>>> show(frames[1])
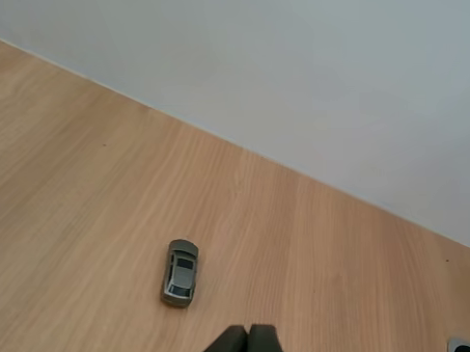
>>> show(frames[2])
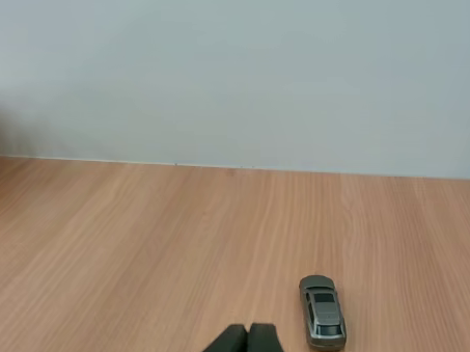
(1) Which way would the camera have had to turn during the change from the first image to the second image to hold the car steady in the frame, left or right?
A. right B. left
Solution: A. right
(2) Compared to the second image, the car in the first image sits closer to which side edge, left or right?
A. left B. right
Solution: A. left
